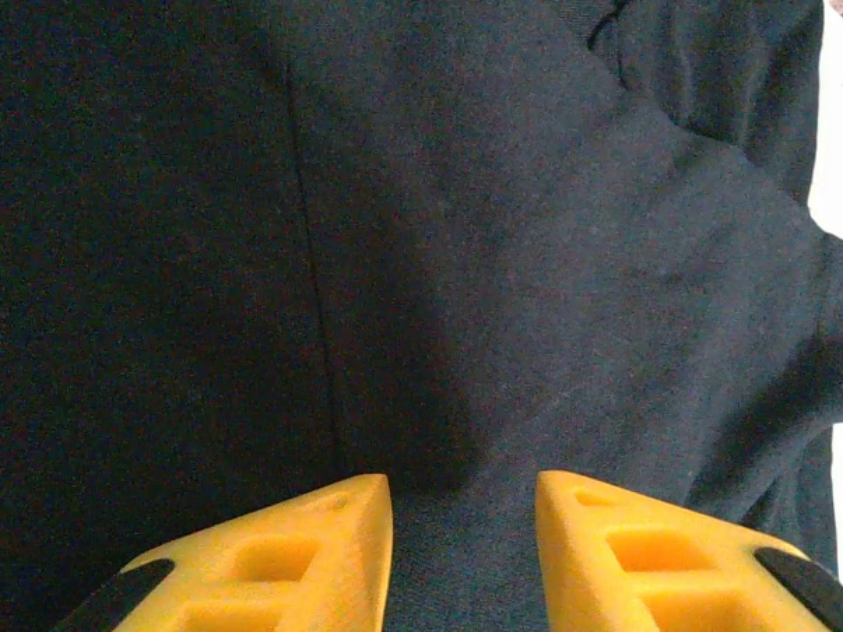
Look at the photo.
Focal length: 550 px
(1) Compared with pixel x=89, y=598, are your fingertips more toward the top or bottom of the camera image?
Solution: Top.
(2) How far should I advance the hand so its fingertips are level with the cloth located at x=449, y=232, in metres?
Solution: Approximately 0.042 metres.
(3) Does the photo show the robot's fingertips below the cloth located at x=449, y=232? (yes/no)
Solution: Yes.
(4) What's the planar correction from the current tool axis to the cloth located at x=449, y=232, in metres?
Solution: 0.003 metres to the left; 0.033 metres up.
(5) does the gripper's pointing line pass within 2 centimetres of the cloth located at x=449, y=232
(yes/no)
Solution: No.
